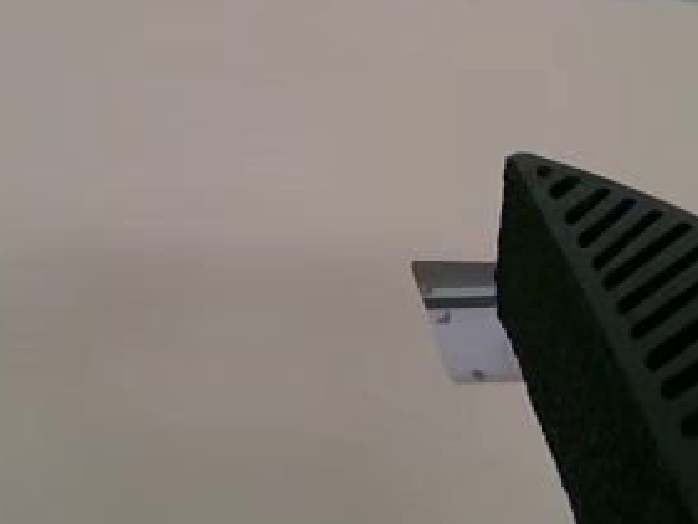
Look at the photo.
Depth check: which is nearer the camera, point [13, 31] or point [584, 48]? Use a full sentence.
=> Between point [13, 31] and point [584, 48], the one closer to the camera is point [13, 31].
Depth check: which is nearer the camera, point [637, 254] or point [396, 219]? Use a full sentence.
=> Between point [637, 254] and point [396, 219], the one closer to the camera is point [637, 254].
Depth check: which is nearer the camera, point [6, 180] or point [669, 505]? Use a full sentence.
=> Between point [6, 180] and point [669, 505], the one closer to the camera is point [669, 505].
I need to know: is point [485, 185] over 200 mm from the camera?
=> yes
Please determine how far apart point [13, 31] and point [6, 180] are. Use a full sentence.
=> Measured point to point, point [13, 31] and point [6, 180] are 80 mm apart.
